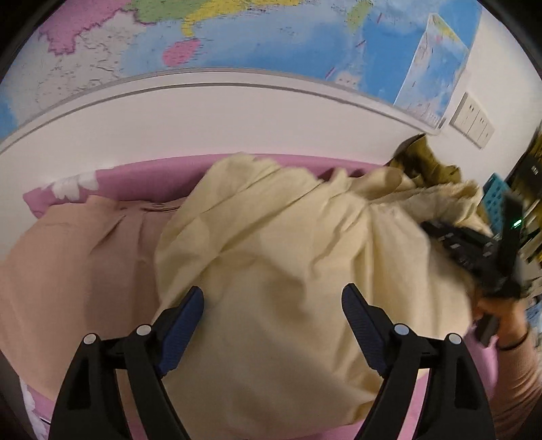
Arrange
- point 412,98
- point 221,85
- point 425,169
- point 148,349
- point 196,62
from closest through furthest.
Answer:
point 148,349
point 196,62
point 221,85
point 412,98
point 425,169

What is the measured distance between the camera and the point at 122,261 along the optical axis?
0.143m

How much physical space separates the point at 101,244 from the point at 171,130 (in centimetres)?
15.0

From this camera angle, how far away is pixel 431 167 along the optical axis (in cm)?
26.8

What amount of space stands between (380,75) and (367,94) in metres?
0.035

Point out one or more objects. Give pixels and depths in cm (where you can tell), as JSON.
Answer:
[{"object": "crumpled pale-yellow garment", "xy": [271, 257]}, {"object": "pink fabric-covered bed", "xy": [136, 179], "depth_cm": 22.2}]

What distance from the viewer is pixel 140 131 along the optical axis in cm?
19.1

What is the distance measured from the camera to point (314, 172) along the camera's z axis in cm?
29.4

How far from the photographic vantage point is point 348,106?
0.738 ft

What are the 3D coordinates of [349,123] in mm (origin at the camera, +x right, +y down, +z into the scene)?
(110, -153, 249)

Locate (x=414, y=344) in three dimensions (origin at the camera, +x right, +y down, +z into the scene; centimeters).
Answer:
(5.6, 4.4, 5.9)

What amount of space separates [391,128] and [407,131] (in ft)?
0.140

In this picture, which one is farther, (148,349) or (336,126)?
(336,126)

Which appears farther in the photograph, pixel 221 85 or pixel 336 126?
pixel 336 126

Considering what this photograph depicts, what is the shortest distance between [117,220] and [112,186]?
0.075 meters

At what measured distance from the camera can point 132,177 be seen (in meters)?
0.218

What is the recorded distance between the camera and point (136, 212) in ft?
0.659

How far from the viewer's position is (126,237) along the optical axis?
16.3 centimetres
